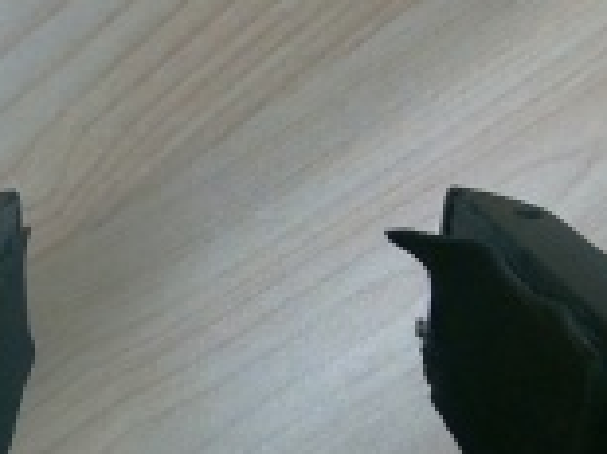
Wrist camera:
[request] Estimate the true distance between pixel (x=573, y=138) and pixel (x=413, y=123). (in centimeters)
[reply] 3.8cm
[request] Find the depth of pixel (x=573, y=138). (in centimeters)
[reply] 19.9cm
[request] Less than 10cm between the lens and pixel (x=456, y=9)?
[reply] nope
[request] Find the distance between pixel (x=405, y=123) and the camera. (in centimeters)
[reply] 18.8cm
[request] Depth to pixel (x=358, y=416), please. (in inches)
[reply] 7.1in
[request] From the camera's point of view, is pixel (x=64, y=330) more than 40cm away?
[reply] nope
